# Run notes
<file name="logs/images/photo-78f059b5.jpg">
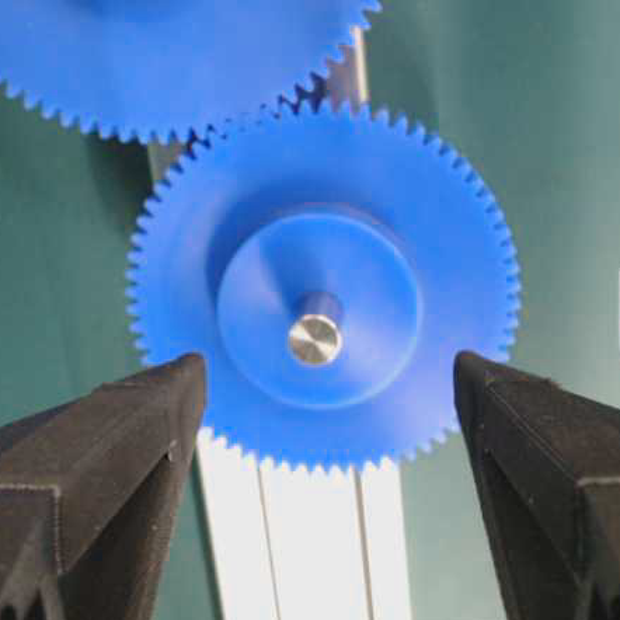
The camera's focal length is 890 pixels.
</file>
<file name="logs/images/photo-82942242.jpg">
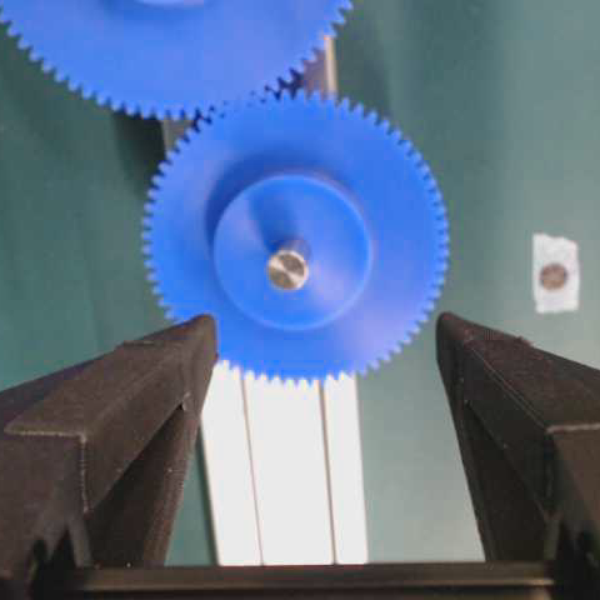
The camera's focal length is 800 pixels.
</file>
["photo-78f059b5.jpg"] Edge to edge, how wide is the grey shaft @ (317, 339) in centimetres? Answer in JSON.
{"value_cm": 1.1}
